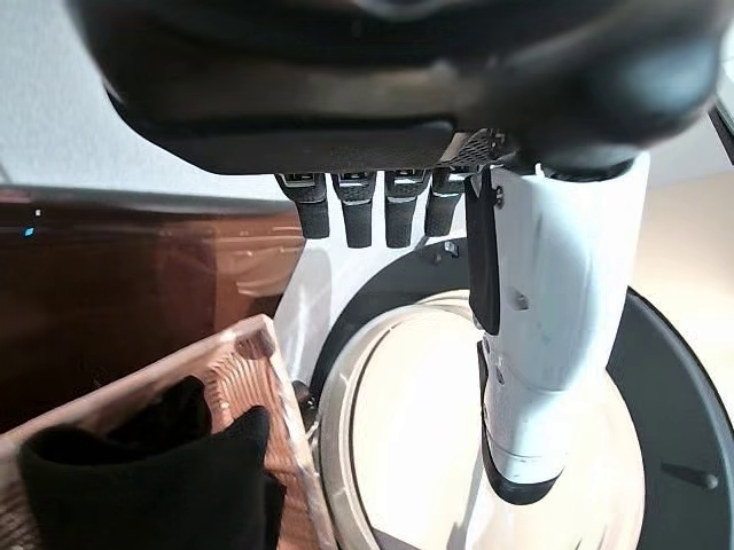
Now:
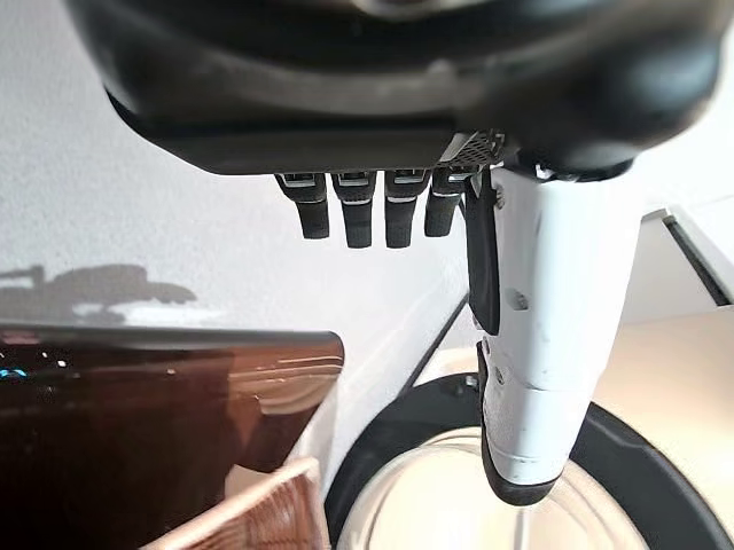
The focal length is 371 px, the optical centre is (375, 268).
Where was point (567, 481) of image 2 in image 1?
hidden
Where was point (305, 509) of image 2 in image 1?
[265, 368]
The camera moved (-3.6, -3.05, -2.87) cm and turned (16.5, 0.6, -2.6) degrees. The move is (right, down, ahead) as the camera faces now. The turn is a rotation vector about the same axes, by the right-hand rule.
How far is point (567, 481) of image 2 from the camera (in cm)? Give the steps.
Match in image 1: hidden, so can't triangulate
Estimated depth: about 32.4 cm
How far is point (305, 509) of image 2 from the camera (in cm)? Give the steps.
Match in image 1: (265, 368)
Lens distortion: small
Without the rotation = (265, 368) rotated by (-16.5, -0.6, 2.6) degrees = (238, 490)
Shift in x = 238 - 305 = -67 px
Pixels from centre = 238 - 375 = -137 px
Depth = (focal length * move right - pixels from centre * move ahead) / shift = (371 * (-3.6) - (-137) * (-2.87)) / (-67) = (-1335.6 - 393.19) / (-67) = -1728.79 / (-67) = 25.8 cm
